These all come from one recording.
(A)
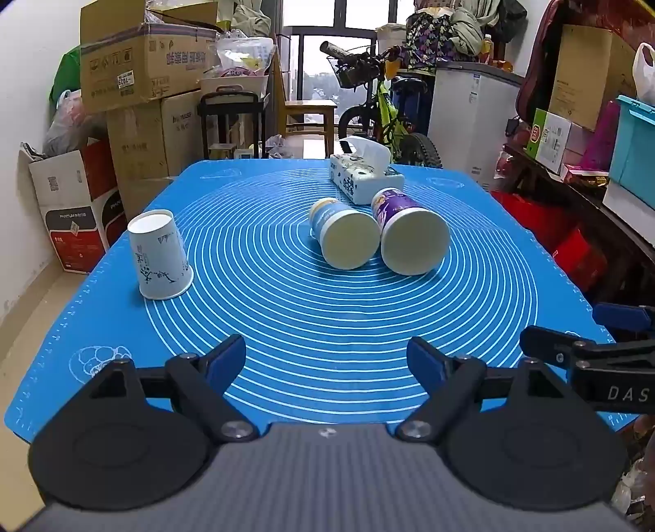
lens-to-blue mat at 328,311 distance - 11 inches
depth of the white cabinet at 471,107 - 48 inches
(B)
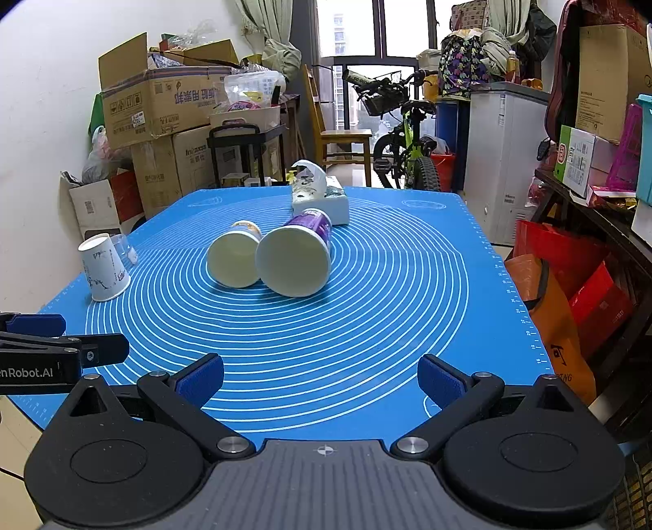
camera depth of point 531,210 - 41 inches
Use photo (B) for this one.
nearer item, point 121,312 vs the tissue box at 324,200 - point 121,312
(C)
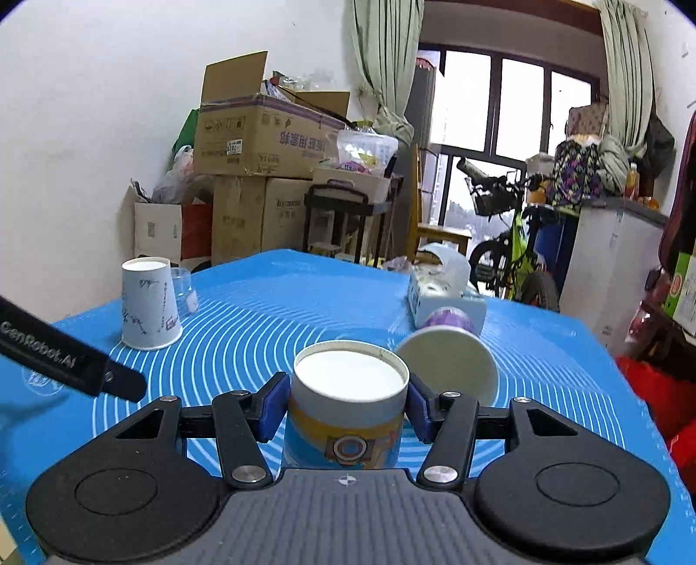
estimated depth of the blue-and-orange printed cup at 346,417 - 4 inches
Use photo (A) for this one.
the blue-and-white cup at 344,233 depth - 13 inches
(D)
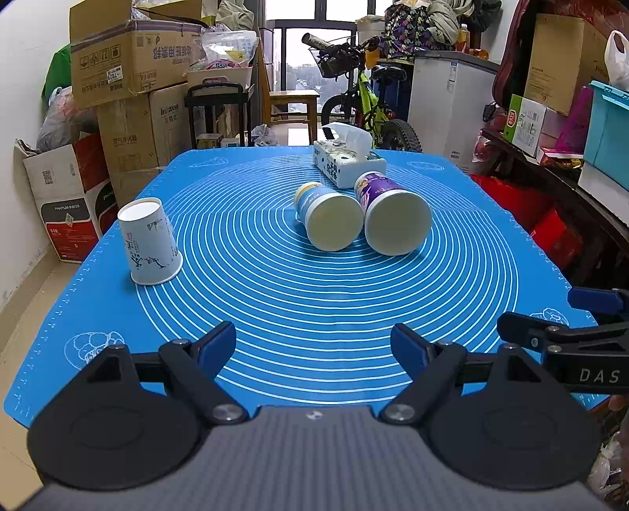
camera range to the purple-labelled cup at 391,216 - 12 inches
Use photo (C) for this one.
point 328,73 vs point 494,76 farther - point 494,76
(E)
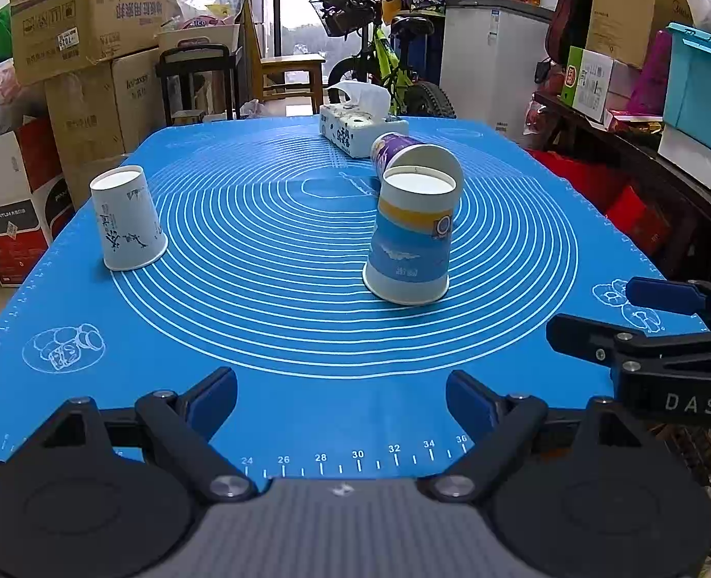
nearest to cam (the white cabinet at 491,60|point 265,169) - point 265,169
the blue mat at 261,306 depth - 11 inches
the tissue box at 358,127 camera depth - 18 inches
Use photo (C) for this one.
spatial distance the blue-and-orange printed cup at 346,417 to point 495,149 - 124 inches
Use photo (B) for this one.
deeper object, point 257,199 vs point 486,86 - point 486,86
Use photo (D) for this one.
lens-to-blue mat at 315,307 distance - 11 inches
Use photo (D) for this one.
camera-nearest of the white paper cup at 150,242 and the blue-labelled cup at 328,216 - the white paper cup
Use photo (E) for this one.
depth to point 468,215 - 15 inches
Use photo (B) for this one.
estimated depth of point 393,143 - 57 inches
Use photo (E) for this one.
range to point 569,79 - 38 inches
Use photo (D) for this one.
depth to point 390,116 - 42 inches
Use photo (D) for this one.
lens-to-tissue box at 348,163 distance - 18 inches
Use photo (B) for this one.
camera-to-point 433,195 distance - 24 inches
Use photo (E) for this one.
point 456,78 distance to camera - 63 inches
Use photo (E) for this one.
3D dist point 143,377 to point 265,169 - 13 inches
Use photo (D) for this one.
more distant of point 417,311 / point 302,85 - point 302,85
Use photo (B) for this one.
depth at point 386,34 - 85 inches
